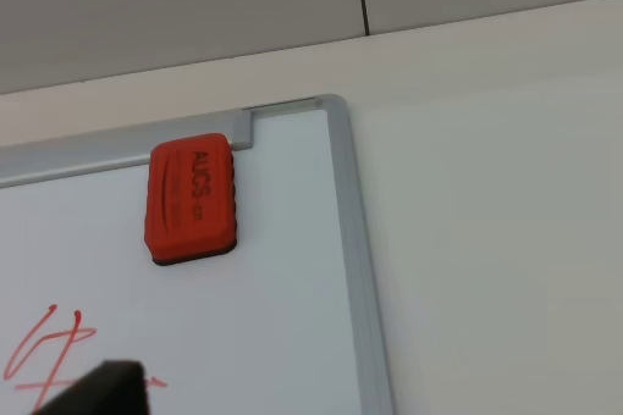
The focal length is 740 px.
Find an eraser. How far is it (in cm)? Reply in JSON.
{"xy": [192, 198], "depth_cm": 50.9}
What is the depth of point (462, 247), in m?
0.481
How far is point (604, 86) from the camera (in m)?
0.579
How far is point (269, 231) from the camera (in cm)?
50.5
